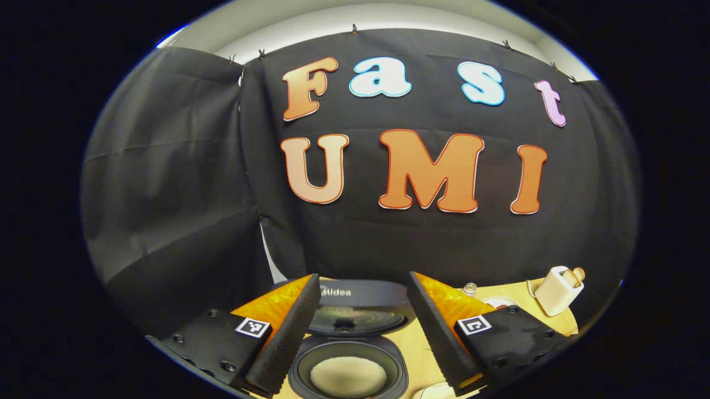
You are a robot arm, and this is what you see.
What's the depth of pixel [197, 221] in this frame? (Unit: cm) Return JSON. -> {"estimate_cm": 56}
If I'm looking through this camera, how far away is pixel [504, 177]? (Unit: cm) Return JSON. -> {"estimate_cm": 50}
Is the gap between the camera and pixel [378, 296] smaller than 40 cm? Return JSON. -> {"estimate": true}
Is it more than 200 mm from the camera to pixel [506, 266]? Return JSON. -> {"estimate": true}
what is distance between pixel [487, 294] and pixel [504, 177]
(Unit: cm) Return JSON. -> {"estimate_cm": 53}
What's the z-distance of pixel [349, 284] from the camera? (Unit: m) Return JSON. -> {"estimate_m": 0.19}
